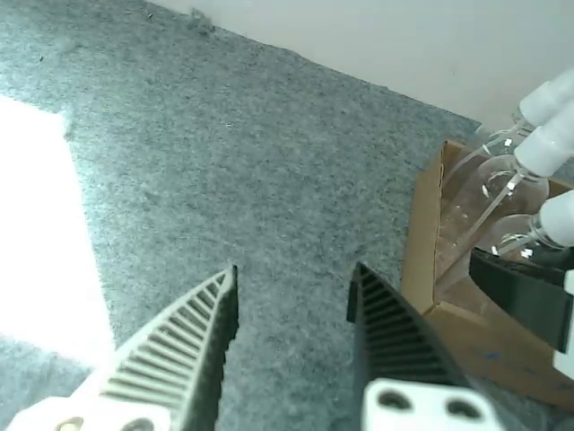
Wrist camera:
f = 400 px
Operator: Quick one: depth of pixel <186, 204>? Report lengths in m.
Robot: 0.339 metres
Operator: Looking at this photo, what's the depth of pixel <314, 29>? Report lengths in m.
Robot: 0.503 metres
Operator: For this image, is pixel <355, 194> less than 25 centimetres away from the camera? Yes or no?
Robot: no
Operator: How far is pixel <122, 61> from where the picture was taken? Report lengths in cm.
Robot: 42.7 centimetres
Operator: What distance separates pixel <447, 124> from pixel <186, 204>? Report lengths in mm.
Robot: 321 millimetres
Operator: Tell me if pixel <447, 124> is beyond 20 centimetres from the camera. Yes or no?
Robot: yes
